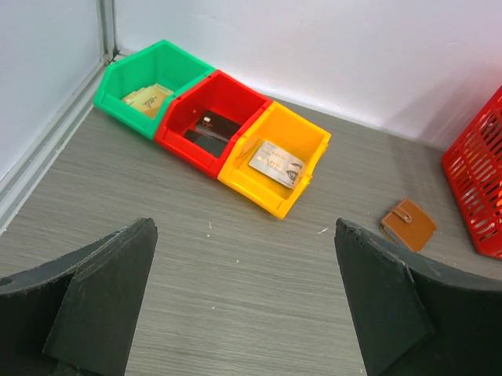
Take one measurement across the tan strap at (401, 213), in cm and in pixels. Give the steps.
Real size: about 3.8 cm
Edges: (393, 207), (411, 220)
Size in the image = sqrt((411 - 393)^2 + (220 - 207)^2) = 22 px
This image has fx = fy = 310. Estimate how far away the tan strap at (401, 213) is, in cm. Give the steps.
Distance = focal length * real size / size in the image = 310 * 3.8 / 22 = 53.5 cm
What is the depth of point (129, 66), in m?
0.511
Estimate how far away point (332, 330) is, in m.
0.405
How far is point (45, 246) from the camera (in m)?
0.369
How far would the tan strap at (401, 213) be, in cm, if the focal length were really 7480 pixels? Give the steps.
Distance = focal length * real size / size in the image = 7480 * 3.8 / 22 = 1292.0 cm
